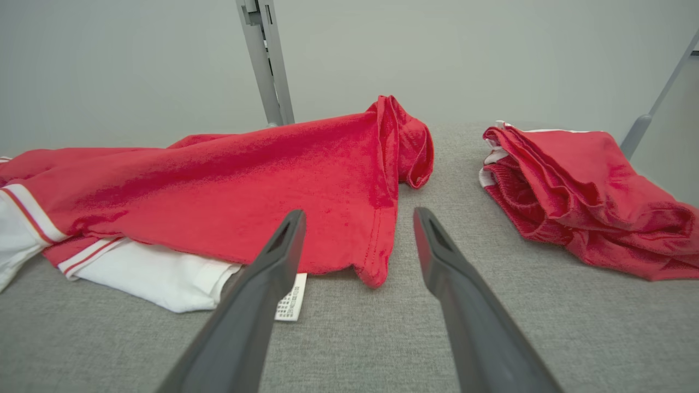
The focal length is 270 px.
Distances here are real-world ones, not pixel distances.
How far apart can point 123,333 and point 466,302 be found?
0.667 ft

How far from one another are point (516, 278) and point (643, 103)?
0.849 m

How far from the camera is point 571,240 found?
18.3 cm

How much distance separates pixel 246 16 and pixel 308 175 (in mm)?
522

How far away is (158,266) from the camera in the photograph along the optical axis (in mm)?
191

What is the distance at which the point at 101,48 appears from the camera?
608 mm

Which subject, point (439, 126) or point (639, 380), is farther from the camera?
point (439, 126)

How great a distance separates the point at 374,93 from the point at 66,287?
0.629 m

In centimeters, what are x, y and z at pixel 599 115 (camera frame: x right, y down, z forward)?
(65.5, -20.7, 67.7)

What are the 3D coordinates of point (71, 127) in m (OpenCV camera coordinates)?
(-0.791, -0.194, 0.733)

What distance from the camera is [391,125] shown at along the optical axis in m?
0.255

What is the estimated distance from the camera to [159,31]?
58.8 centimetres

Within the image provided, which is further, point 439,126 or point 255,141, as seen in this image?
point 439,126

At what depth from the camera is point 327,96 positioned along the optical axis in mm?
666

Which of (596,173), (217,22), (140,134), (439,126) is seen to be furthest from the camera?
(140,134)

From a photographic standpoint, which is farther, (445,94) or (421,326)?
(445,94)

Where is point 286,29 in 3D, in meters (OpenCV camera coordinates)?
(-0.132, -0.359, 0.575)

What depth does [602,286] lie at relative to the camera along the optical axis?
17.6 cm

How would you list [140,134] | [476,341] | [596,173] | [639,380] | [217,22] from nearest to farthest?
[476,341] → [639,380] → [596,173] → [217,22] → [140,134]

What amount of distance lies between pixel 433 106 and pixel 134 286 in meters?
0.676

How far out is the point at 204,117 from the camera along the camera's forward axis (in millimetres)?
715

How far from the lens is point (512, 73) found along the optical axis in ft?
2.034

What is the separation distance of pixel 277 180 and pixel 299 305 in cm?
11.7
